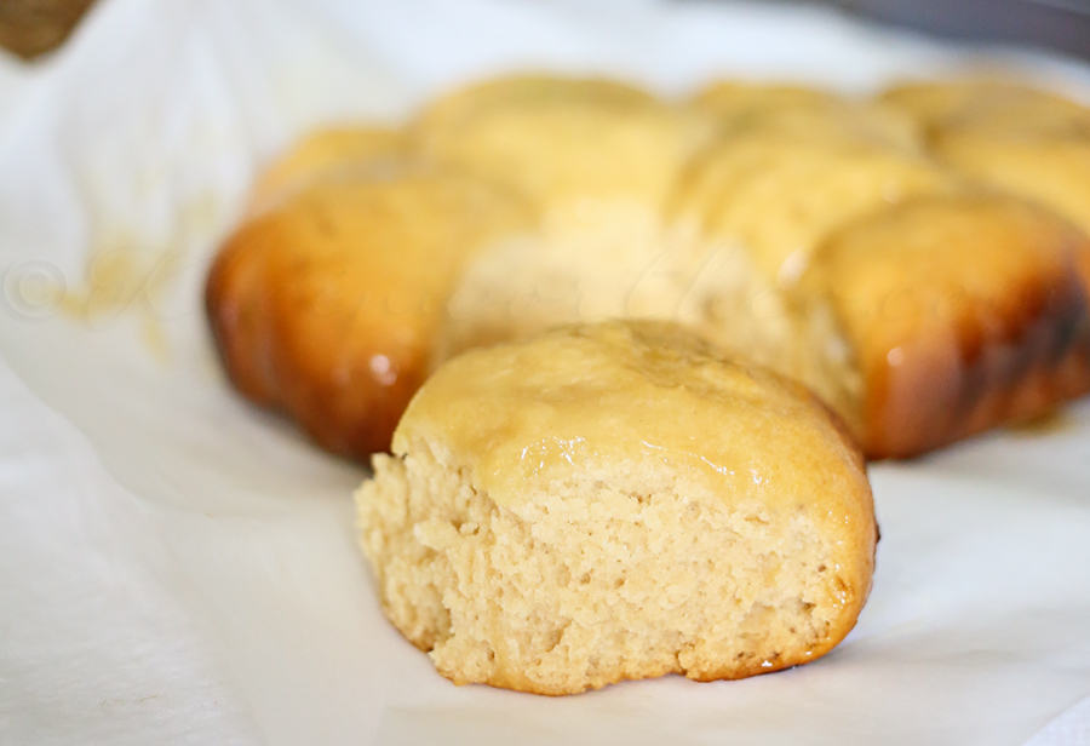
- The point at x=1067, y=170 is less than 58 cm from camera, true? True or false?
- true
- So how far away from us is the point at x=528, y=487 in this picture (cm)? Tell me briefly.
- That's 20.2 cm.
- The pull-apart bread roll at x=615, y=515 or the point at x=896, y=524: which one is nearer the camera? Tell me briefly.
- Going with the pull-apart bread roll at x=615, y=515.
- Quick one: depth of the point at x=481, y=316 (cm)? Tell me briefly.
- 27.9 cm or so.
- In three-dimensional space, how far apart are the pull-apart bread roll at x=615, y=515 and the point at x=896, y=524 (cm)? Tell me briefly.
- I'd say 6.2 cm.
